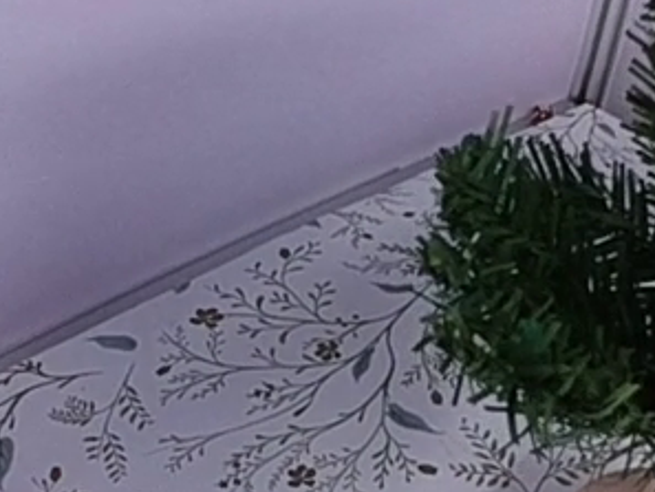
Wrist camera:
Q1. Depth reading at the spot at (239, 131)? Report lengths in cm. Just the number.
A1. 48.9

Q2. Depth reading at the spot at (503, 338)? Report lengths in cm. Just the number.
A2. 15.2

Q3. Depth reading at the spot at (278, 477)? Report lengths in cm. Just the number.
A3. 35.7

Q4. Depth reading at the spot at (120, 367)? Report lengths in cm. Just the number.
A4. 40.8

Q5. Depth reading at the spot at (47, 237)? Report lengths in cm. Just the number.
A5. 42.0

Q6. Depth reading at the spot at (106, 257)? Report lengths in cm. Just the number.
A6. 45.8

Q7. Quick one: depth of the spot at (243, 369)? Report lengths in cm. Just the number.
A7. 41.4

